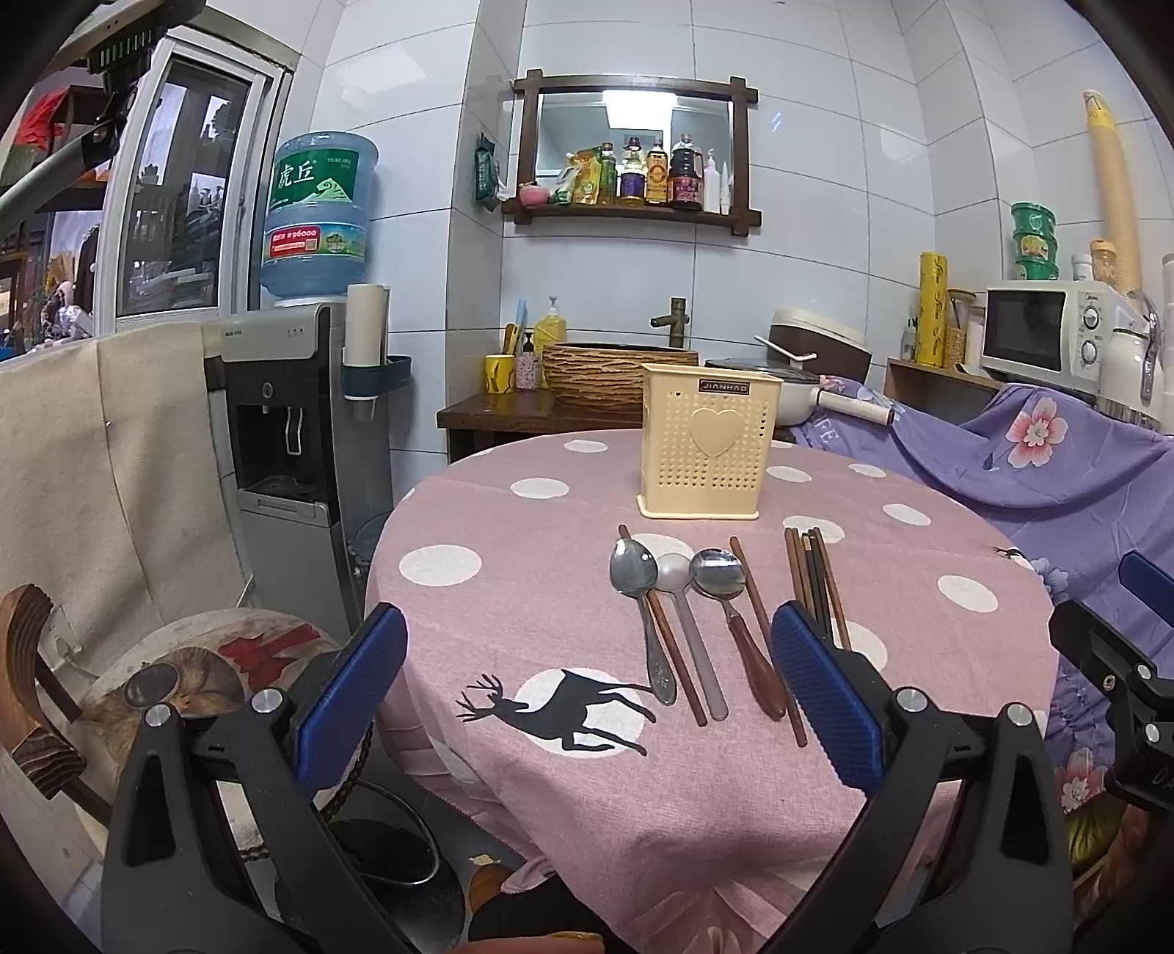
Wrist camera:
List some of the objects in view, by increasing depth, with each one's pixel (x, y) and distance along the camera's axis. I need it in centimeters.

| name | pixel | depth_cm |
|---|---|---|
| metal spoon | [717, 573] | 33.2 |
| metal spoon | [633, 571] | 33.5 |
| metal spoon | [674, 577] | 34.0 |
| cream plastic utensil holder | [707, 432] | 43.8 |
| blue water bottle | [318, 217] | 70.3 |
| black water dispenser | [310, 431] | 79.3 |
| white pan | [800, 392] | 88.5 |
| wooden framed mirror | [561, 116] | 112.2 |
| yellow cup | [499, 370] | 120.5 |

